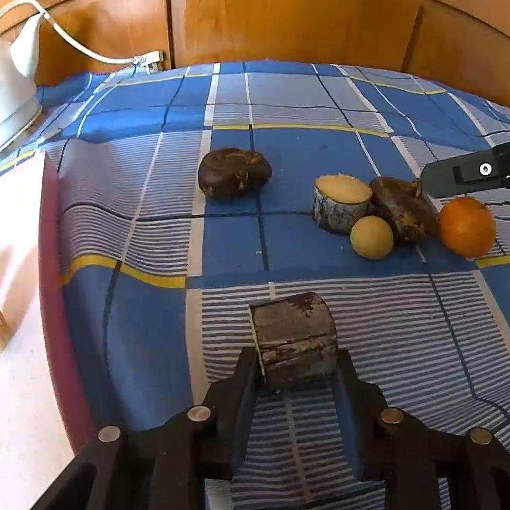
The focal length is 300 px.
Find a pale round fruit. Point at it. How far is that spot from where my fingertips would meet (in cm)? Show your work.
Where the fingertips would meet: pixel (292, 357), depth: about 13.1 cm
Pale round fruit: pixel (370, 235), depth: about 15.5 cm
Forward = object depth - fingertip depth = 15.5 - 13.1 = 2.4 cm
Right of the fingertips: about 4.1 cm
Down from the fingertips: about -5.8 cm
Total distance = sqrt(forward^2 + right^2 + down^2) = sqrt(2.4^2 + 4.1^2 + (-5.8)^2) = 7.5 cm
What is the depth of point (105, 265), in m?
0.120
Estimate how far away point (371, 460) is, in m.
0.061
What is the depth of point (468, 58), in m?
0.380
